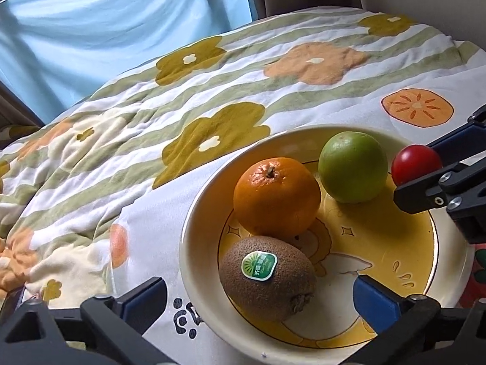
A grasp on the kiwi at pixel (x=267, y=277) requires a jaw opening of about 59 mm.
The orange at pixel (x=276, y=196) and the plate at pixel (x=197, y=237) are 67 mm apart.
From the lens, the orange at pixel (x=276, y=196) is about 201 mm away.
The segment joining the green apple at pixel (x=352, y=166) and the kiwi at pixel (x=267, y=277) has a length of 98 mm.
